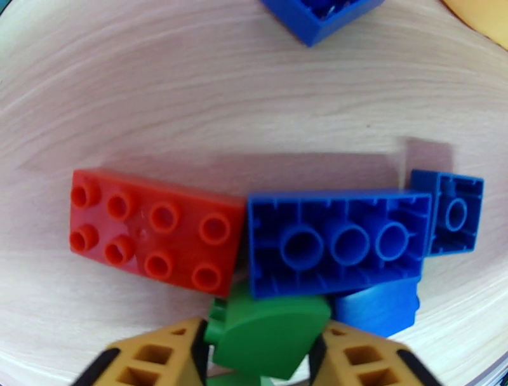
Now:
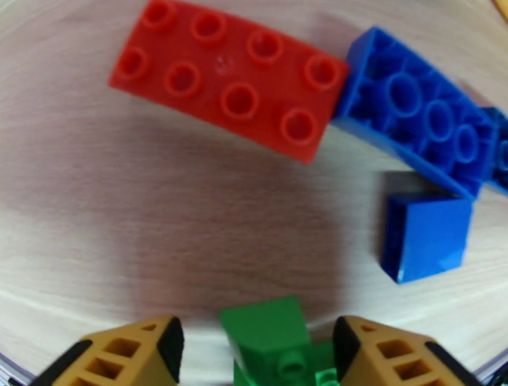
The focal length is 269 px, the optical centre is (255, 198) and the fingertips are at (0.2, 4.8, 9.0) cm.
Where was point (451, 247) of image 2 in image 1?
[399, 315]
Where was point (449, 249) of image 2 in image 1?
[399, 316]
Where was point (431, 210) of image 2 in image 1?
[372, 294]
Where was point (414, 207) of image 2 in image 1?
[351, 297]
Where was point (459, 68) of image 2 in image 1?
[398, 123]
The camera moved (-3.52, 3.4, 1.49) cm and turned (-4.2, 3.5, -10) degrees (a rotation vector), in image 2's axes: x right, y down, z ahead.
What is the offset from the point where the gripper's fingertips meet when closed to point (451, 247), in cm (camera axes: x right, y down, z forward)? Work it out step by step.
In image 1: (399, 315)
Lens distortion: too large to triangulate
Depth ≈ 8.3 cm
Right of the camera ≈ 7.8 cm
Down from the camera ≈ 2.0 cm
From the fingertips = (right, down, depth) - fingertips = (7.8, 2.0, 8.3) - (0.2, 4.8, 9.0) = (7.6, -2.8, -0.7) cm
Between the fingers? no
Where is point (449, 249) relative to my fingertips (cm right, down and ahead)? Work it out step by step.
In image 1: (399, 316)
Lens distortion: too large to triangulate
Depth ≈ 8.3 cm
Right of the camera ≈ 7.8 cm
Down from the camera ≈ 2.0 cm
From the fingertips = (right, down, depth) - fingertips = (7.8, 2.0, 8.3) - (0.2, 4.8, 9.0) = (7.6, -2.8, -0.7) cm
Between the fingers? no
